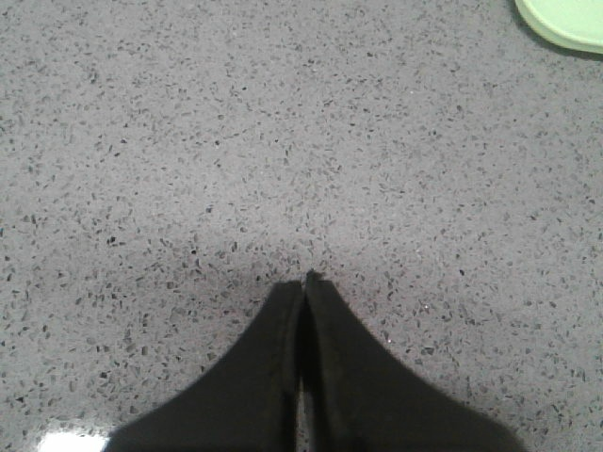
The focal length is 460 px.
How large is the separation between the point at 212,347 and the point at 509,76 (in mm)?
201

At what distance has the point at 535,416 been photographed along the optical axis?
184mm

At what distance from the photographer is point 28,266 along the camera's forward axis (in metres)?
0.182

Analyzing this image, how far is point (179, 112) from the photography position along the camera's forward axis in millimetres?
215

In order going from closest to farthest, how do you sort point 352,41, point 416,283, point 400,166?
1. point 416,283
2. point 400,166
3. point 352,41

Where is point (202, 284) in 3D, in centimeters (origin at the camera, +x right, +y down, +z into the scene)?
(-4.0, 3.2, 18.7)

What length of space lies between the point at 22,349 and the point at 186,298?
60 millimetres

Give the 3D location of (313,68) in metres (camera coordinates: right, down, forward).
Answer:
(0.006, -0.069, 0.232)

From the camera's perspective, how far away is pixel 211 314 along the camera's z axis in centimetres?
18.3

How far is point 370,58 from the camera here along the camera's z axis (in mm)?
239

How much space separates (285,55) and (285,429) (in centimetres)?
19.8

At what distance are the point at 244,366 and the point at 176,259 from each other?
0.393ft

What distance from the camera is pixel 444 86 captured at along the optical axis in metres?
0.238

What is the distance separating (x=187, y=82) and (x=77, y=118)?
2.02 inches

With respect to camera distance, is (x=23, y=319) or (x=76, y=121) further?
(x=76, y=121)

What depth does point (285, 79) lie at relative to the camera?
0.228m

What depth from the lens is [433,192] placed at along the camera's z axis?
215 mm

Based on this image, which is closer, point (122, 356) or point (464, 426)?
point (464, 426)

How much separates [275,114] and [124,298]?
0.344 ft

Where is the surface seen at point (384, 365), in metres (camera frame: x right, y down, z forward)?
(0.014, 0.027, 0.078)

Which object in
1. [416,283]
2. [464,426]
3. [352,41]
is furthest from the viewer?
[352,41]

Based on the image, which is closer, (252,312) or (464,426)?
(464,426)

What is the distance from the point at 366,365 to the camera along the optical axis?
77 millimetres
